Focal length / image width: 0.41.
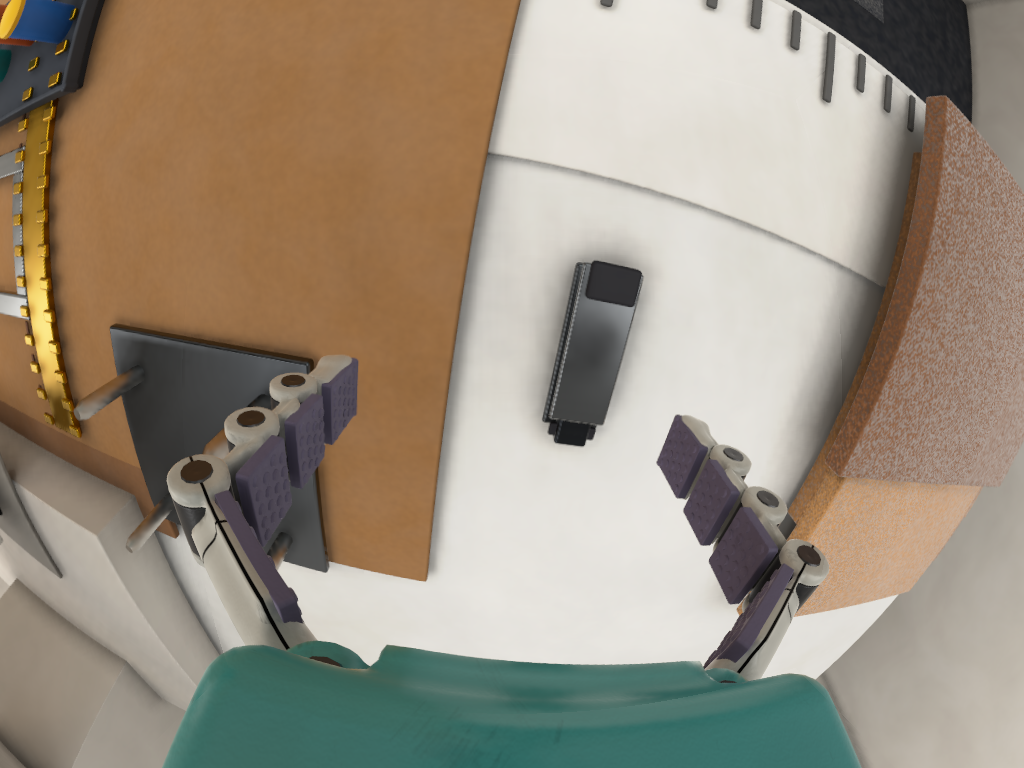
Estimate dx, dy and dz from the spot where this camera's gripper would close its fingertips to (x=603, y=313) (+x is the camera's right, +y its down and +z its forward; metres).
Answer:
(0.041, -0.044, 0.044)

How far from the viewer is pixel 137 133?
148mm

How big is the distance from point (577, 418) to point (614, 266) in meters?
0.081

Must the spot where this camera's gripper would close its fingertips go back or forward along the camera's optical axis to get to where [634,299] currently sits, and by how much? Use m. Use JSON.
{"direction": "forward", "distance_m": 0.035}

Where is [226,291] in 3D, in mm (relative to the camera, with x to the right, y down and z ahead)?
(-159, -51, 192)

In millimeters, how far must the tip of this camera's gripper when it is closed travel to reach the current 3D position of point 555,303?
81

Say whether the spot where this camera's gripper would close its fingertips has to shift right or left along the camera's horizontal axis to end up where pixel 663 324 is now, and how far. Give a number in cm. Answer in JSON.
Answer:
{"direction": "right", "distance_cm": 7.9}

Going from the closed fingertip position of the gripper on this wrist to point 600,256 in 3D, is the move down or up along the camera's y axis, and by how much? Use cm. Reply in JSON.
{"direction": "up", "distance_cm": 7.4}

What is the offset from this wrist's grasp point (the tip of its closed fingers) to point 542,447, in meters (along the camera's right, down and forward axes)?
(0.016, 0.026, 0.094)

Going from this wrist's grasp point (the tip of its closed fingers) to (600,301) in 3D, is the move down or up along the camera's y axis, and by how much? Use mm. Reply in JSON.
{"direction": "up", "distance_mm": 49}

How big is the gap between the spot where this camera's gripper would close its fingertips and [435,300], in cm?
8.0

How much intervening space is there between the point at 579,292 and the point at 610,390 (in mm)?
53

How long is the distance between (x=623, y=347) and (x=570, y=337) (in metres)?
0.027

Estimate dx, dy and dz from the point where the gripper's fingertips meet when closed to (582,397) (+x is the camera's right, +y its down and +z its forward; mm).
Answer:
(34, -4, 62)

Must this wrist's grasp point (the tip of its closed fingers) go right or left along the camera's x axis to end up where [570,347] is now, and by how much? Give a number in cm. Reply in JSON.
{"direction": "right", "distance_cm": 2.6}

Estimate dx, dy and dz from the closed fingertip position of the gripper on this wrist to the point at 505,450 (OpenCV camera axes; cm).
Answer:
(-0.6, 2.8, 9.5)

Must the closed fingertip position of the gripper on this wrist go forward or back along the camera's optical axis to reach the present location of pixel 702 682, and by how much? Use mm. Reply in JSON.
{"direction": "back", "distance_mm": 108}

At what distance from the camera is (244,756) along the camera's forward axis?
21mm

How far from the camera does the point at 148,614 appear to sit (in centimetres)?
25.9

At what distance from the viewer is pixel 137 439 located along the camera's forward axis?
0.225m
